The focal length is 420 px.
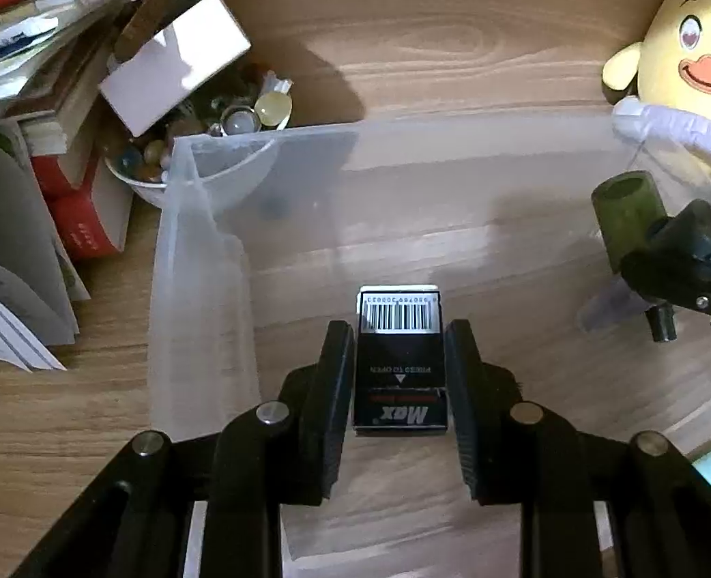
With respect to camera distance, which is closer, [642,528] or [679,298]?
[642,528]

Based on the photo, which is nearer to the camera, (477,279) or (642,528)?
(642,528)

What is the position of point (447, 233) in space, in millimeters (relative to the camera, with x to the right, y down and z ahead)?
(51, -31, 230)

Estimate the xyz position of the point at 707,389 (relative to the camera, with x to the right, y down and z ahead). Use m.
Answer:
(0.195, 0.067, 0.171)

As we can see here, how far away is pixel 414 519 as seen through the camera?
150 mm

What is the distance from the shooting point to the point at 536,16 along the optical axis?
0.245m

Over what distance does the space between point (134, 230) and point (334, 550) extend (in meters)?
0.203

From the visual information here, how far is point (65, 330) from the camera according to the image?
178 mm

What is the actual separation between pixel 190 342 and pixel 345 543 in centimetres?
9.7

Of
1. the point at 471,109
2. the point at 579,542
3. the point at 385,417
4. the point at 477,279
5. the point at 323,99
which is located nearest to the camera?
the point at 579,542

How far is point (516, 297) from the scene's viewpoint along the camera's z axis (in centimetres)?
20.9

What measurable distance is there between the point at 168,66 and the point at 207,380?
137 millimetres

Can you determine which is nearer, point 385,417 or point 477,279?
point 385,417

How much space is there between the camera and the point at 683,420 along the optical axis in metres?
0.164

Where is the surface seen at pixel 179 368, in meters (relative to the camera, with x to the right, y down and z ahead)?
(-0.051, 0.024, 0.112)

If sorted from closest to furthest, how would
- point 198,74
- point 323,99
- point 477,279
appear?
point 198,74 → point 477,279 → point 323,99

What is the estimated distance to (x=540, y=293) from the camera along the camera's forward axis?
0.210m

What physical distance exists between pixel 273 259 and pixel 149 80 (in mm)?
111

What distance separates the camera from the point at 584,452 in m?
0.063

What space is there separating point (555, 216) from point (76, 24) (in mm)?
276

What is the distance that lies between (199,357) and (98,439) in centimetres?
8.9

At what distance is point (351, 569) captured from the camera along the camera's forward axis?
0.453 ft

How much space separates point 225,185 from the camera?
17.6cm
